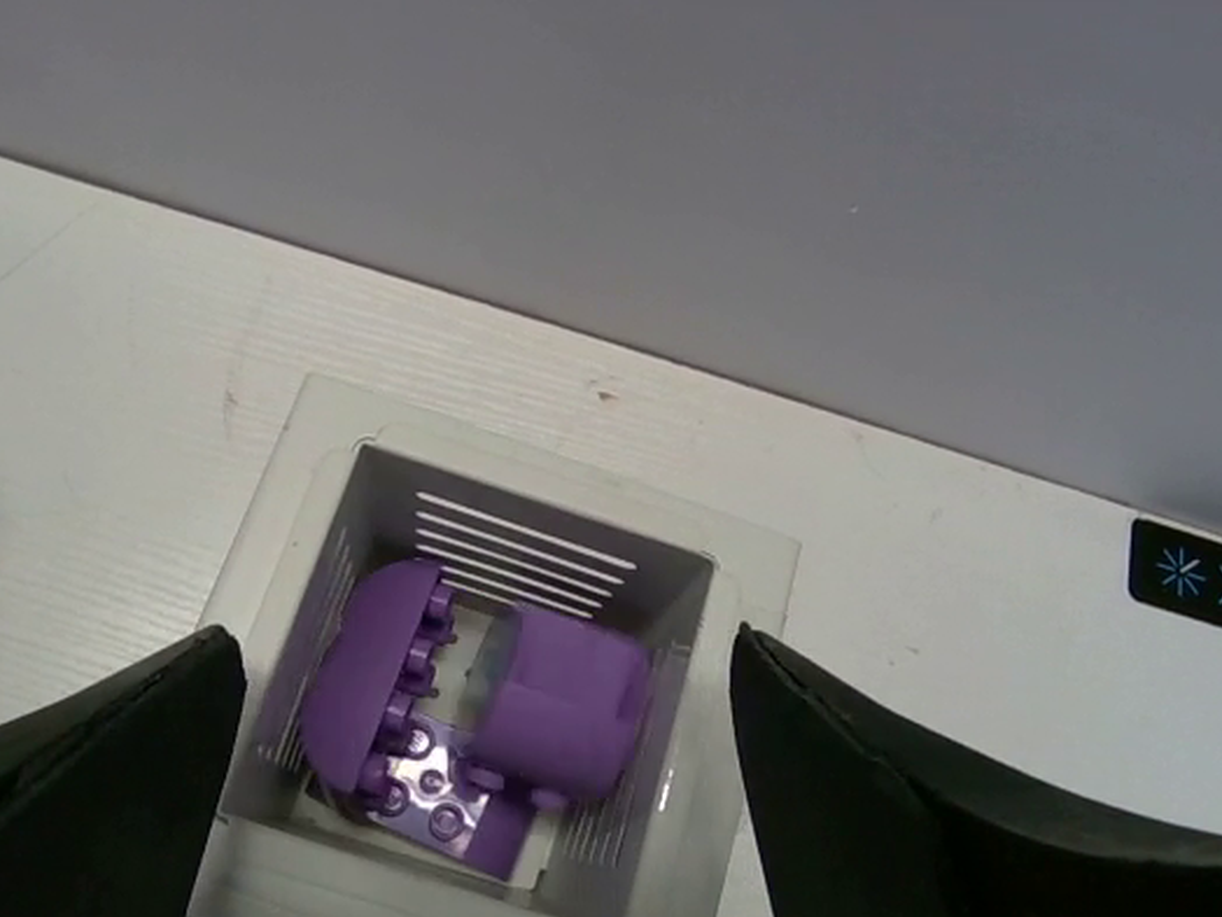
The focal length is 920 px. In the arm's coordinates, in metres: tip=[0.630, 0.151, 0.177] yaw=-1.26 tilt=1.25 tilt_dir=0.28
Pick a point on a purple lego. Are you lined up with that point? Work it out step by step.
Purple lego: at (560, 682)
Where the gripper would land, going straight down: (459, 747)
Gap right in the image ≈ 0.021 m
Gap up in the image ≈ 0.009 m
Image right, in the arm's axes = (cos(yaw), sin(yaw)) = (cos(-1.26), sin(-1.26)) = (0.306, -0.952)
Image up, in the arm's axes = (-sin(yaw), cos(yaw)) = (0.952, 0.306)
Move = gap right × image right + gap up × image up = 0.021 × (0.306, -0.952) + 0.009 × (0.952, 0.306) = (0.015, -0.017) m
Target = tip + move = (0.630, 0.151) + (0.015, -0.017) = (0.645, 0.134) m
Distance to move = √(0.015² + (-0.017)²) = 0.023 m
Lined up (within 0.02 m)? 0.023 ≥ 0.02, so no
